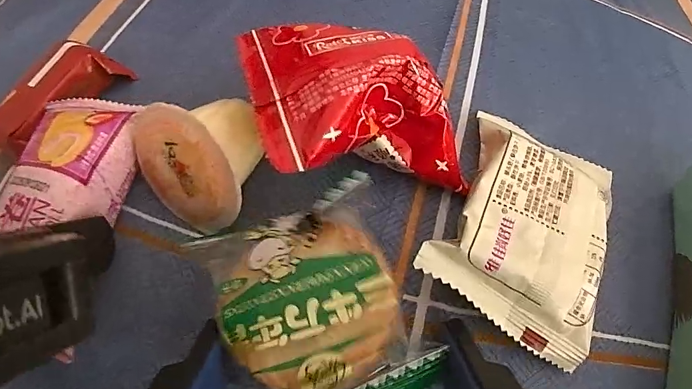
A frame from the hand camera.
Query: Imagine a barrier running down the right edge of the frame. Which would be nearer to it sideways, the white sachet located at column 530, row 242 or the red foil pouch?
Result: the white sachet
Query: If the white sachet located at column 530, row 242 stays put and the green cracker packet located at column 310, row 316 is nudged sideways toward it, is the green cracker packet located at column 310, row 316 nudged left or right?
Result: right
Query: Scanning this photo from top to bottom, which of the green cracker packet located at column 310, row 316 or the red foil pouch do you reach last?
Result: the green cracker packet
